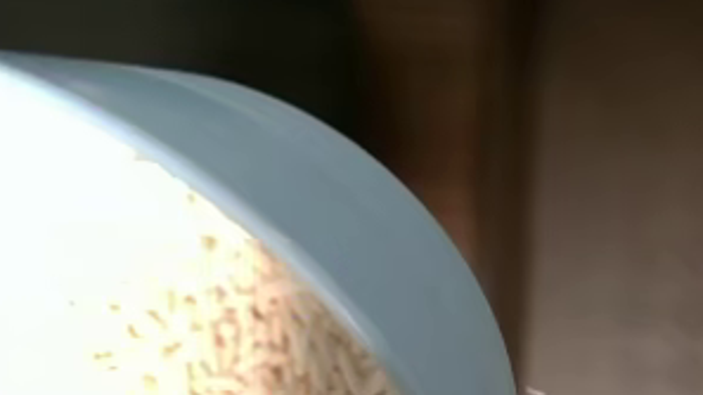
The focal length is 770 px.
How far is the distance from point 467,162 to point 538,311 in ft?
0.152

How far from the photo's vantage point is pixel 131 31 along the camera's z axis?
0.239m

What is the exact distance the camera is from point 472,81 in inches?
8.41

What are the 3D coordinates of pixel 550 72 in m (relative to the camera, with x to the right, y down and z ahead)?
(0.055, -0.035, 0.207)

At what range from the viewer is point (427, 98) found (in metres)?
0.217

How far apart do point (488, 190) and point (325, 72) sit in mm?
57

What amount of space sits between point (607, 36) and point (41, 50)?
164mm

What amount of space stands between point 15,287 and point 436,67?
127 mm

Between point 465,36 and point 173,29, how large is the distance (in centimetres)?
8.4

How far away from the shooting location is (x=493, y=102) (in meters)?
0.212

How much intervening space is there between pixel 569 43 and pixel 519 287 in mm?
69

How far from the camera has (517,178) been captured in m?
0.210

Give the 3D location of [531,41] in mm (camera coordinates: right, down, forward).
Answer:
(50, -43, 209)

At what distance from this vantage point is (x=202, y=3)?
233 mm

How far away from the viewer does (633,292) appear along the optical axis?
0.203m

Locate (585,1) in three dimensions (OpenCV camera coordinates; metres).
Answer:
(0.064, -0.054, 0.204)

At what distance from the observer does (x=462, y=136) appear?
0.215m

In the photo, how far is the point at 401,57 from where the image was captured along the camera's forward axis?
0.219 metres
